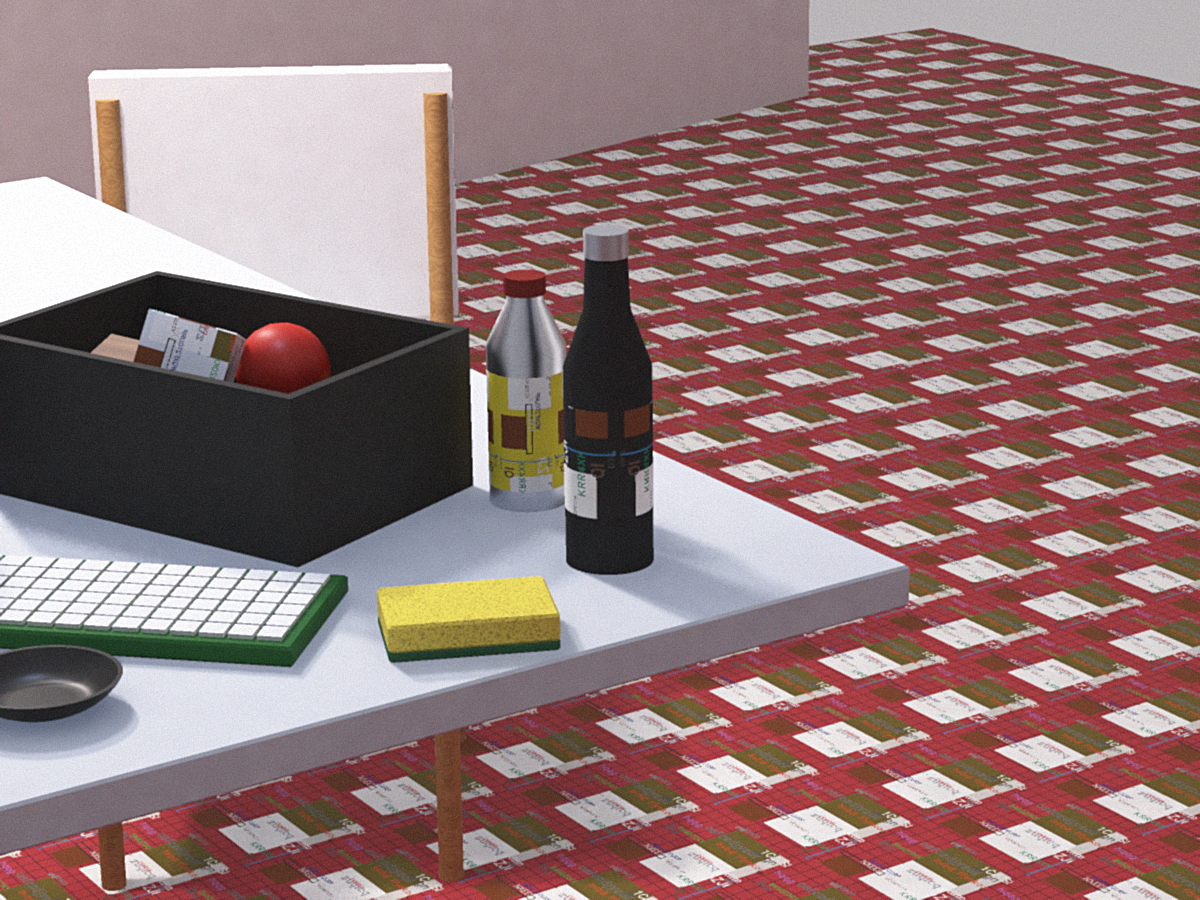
<question>Would you say pixel x=212, y=222 sits under 7.8 feet away from the camera?</question>
<answer>no</answer>
<question>Would you say the sponge at pixel x=468, y=619 sits under 4 feet away from the camera?</question>
<answer>no</answer>
<question>Would you say the bottle at pixel x=525, y=399 sits under 2.9 feet away from the camera?</question>
<answer>no</answer>
<question>Would you say the box at pixel x=189, y=347 sits under 10 feet away from the camera?</question>
<answer>yes</answer>
<question>Would you say pixel x=1110, y=122 sits under 50 feet away from the camera?</question>
<answer>yes</answer>
<question>Would you say pixel x=270, y=444 sits under 12 feet away from the camera?</question>
<answer>yes</answer>
<question>Estimate the distance between the camera and pixel x=181, y=276.</question>
<answer>7.6 feet</answer>
<question>What's the distance from my viewpoint to pixel x=1178, y=676?</question>
<answer>12.9 feet</answer>
